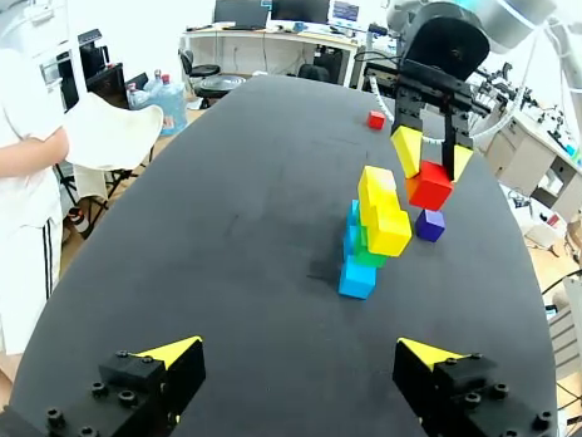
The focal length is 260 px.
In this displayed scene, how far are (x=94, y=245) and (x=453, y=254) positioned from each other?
0.48m

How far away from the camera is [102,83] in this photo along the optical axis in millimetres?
1141

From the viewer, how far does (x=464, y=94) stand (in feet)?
0.64

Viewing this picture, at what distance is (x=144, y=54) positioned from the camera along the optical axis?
1783 millimetres

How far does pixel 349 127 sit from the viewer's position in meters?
0.53

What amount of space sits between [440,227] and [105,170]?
1140 mm

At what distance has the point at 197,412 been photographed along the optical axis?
16.8cm

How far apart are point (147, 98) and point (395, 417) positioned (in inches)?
83.59

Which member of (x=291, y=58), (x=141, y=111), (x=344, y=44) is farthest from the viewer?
(x=291, y=58)

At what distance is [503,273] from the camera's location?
11.87 inches

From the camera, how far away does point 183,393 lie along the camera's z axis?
0.07 m

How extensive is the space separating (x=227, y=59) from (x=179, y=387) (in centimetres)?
361.2

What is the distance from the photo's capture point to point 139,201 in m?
0.33

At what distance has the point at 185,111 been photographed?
182.6 centimetres

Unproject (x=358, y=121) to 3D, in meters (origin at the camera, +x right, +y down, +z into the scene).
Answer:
(0.151, -0.226, 0.566)

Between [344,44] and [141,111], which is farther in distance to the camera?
[344,44]

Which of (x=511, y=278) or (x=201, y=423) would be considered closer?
(x=201, y=423)

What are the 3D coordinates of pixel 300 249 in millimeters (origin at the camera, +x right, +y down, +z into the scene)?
(11, 35, 299)

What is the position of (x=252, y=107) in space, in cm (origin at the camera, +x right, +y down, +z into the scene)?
(-8.7, -25.3, 56.0)

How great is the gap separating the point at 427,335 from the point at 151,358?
26.4 cm

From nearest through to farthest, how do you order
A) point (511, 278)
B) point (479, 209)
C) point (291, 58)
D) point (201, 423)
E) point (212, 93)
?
point (201, 423) < point (511, 278) < point (479, 209) < point (212, 93) < point (291, 58)

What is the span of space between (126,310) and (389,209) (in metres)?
0.28

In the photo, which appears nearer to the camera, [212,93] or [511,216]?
[511,216]
